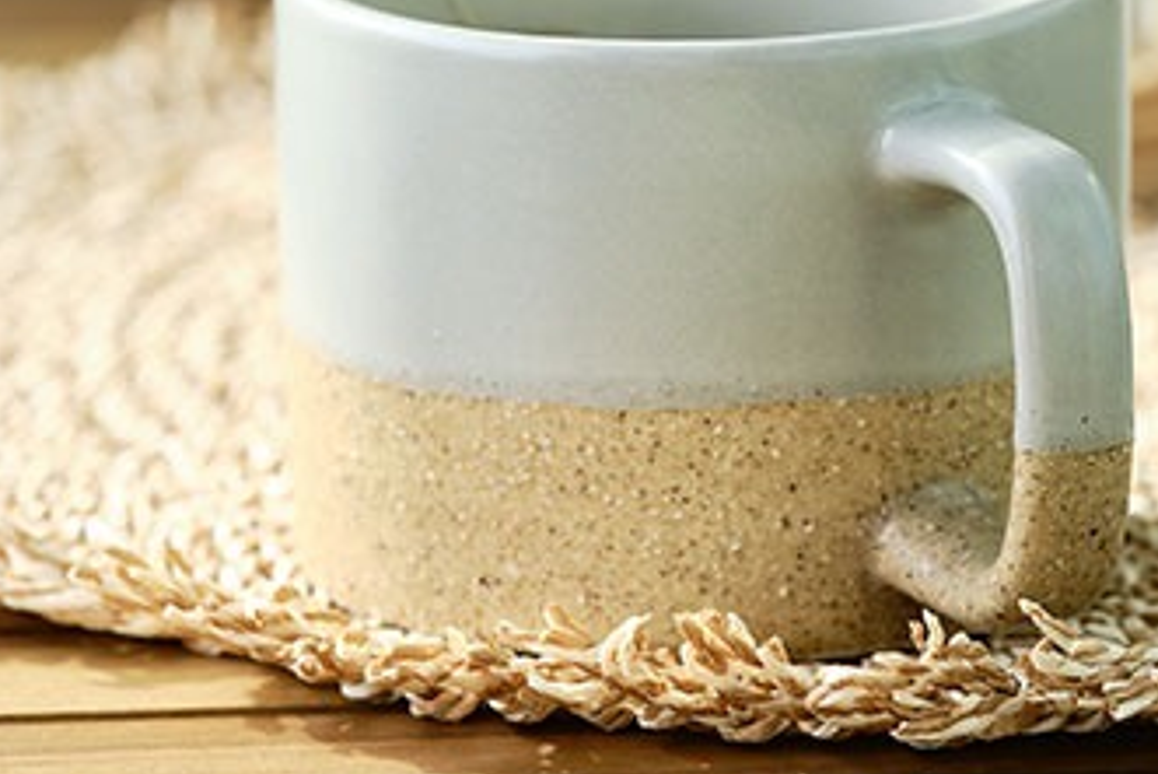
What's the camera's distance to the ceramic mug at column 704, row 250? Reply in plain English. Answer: Relative to the camera, the ceramic mug at column 704, row 250 sits at a depth of 29.7 inches.
